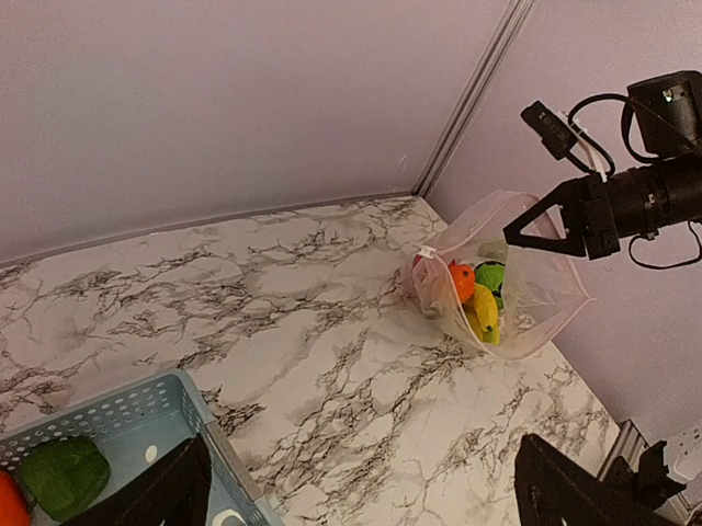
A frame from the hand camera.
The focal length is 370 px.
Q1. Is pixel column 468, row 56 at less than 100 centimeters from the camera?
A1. Yep

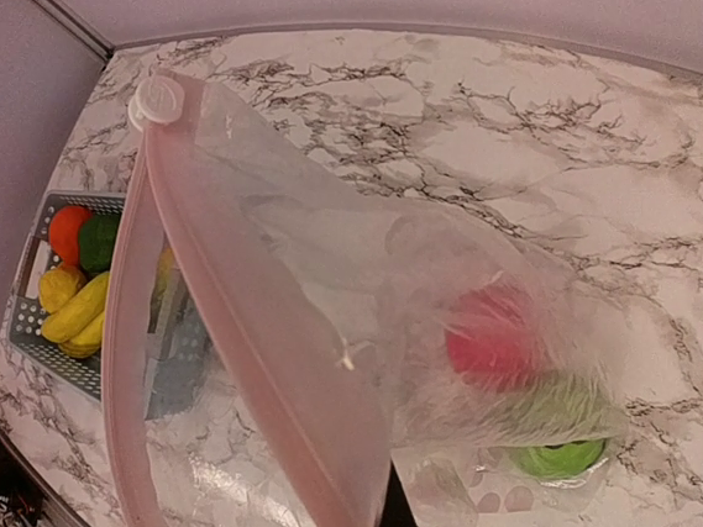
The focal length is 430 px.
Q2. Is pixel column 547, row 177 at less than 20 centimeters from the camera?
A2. Nope

